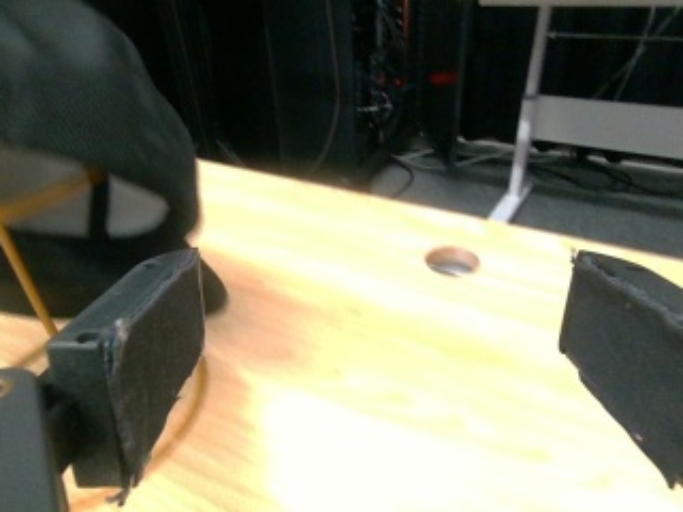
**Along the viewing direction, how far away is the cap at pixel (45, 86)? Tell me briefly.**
17.3cm from the camera.

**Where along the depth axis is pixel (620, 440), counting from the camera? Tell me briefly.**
Depth: 27.2cm.

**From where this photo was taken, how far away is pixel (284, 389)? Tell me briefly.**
31.7cm from the camera.

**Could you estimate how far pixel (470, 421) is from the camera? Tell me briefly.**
The depth is 28.8cm.

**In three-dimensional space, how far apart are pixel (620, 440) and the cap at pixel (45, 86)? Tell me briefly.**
Estimated: 34.0cm.

